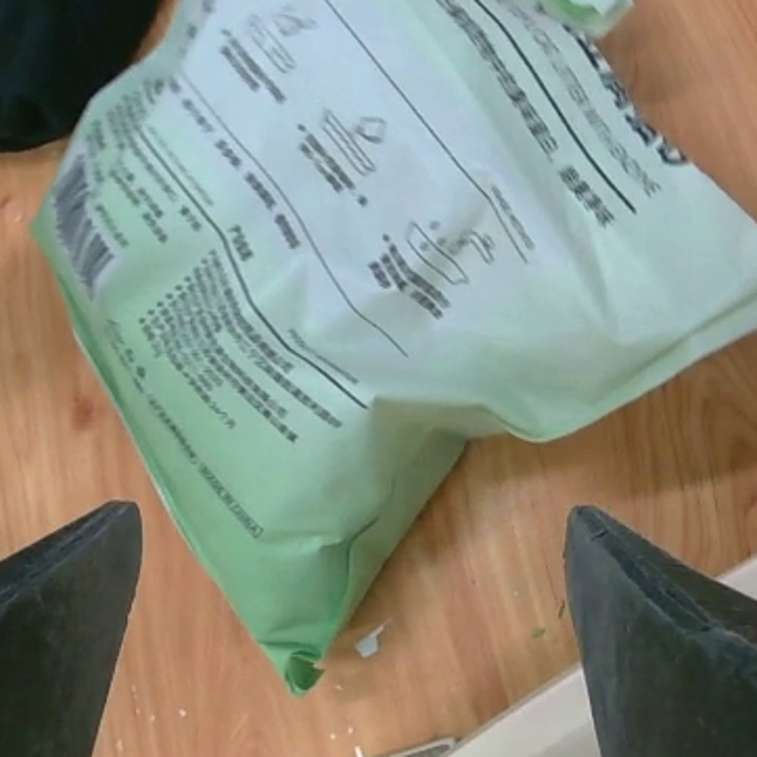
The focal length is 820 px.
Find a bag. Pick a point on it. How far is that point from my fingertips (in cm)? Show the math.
Where the fingertips would meet: pixel (349, 526), depth ≈ 14.9 cm
Bag: pixel (375, 224), depth ≈ 23.6 cm
Forward = object depth − fingertip depth = 23.6 − 14.9 = 8.7 cm
Right of the fingertips ≈ 0.4 cm
Down from the fingertips ≈ -7.6 cm
Straight-line distance = √(forward² + right² + down²) = √(8.7² + 0.4² + (-7.6)²) = 11.6 cm
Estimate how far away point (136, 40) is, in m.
0.406
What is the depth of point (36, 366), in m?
0.393
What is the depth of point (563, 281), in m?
0.217
